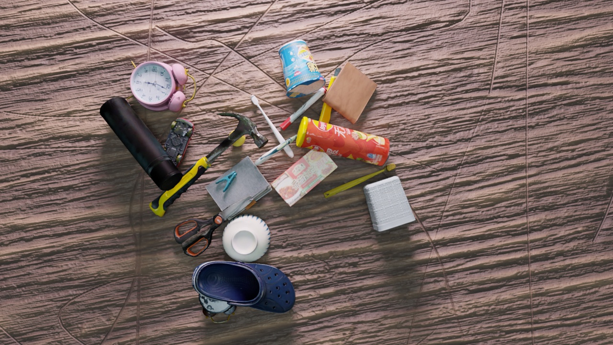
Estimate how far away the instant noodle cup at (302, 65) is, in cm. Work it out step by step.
Edge pixels: (284, 44), (309, 94)
Actual size across the line of sight ≈ 13.1 cm
Apparent size = √((309 − 284)² + (94 − 44)²) = 56 px
Focal length ≈ 440 px
Depth = focal length × actual size ÷ apparent size = 440 × 13.1 ÷ 56 = 102.9 cm
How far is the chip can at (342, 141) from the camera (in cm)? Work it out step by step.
Edge pixels: (298, 130), (388, 154)
Actual size across the line of sight ≈ 22.0 cm
Apparent size = √((388 − 298)² + (154 − 130)²) = 93 px
Depth = focal length × actual size ÷ apparent size = 440 × 22.0 ÷ 93 = 104.1 cm
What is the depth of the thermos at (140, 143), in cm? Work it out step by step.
Edge pixels: (107, 100), (174, 185)
Actual size across the line of sight ≈ 25.1 cm
Apparent size = √((174 − 107)² + (185 − 100)²) = 108 px
Depth = focal length × actual size ÷ apparent size = 440 × 25.1 ÷ 108 = 102.3 cm
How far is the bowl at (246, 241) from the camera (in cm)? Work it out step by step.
Edge pixels: (222, 238), (270, 238)
Actual size across the line of sight ≈ 11.4 cm
Apparent size = 270 − 222 = 48 px
Depth = focal length × actual size ÷ apparent size = 440 × 11.4 ÷ 48 = 104.5 cm
